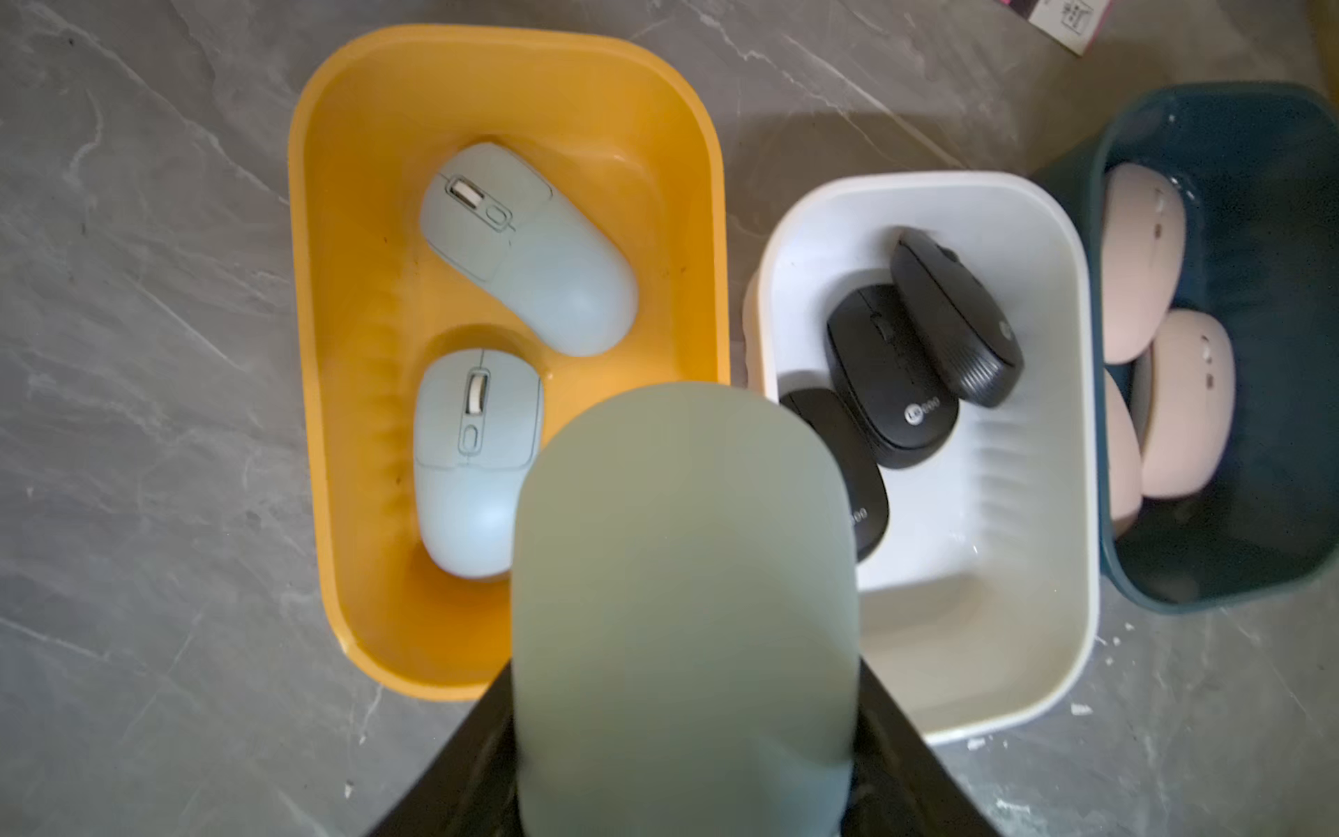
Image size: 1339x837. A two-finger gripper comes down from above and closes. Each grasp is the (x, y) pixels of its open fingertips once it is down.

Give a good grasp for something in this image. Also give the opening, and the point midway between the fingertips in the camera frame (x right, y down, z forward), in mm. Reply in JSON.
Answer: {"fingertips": [[490, 325], [588, 197]], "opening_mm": 79, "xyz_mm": [-68, -69, 238]}

